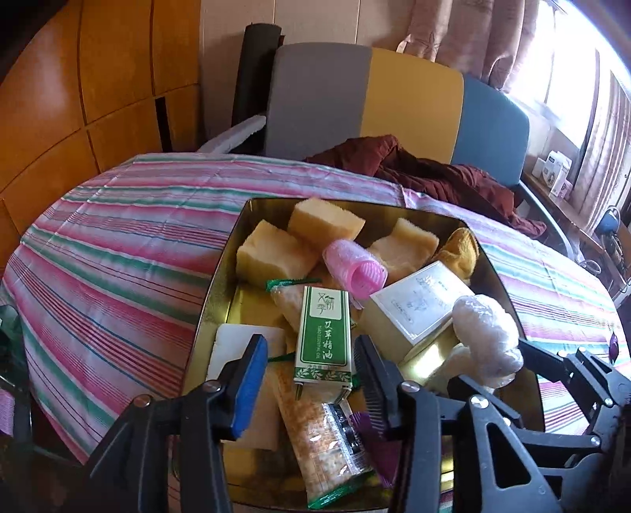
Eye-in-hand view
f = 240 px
**Question:** Would you say the spot at pixel (143, 165) sits under 0.3 m away from the camera? Return a boolean.
**Answer:** False

**Question:** What distance separates the spot at pixel (151, 298) from the spot at pixel (165, 310), in metres? Roughly is fine.
**Answer:** 0.03 m

**Question:** What's the camera depth reading for the spot at pixel (398, 271), in metres? Roughly is fine.
**Answer:** 0.21 m

**Question:** Straight-line distance, the spot at pixel (398, 90) to the spot at pixel (398, 271), in metres? Roughly is fine.
**Answer:** 0.85 m

**Question:** Can you tell how far the spot at pixel (178, 274) is from the camera, in metres? Roughly is fine.
**Answer:** 0.25 m

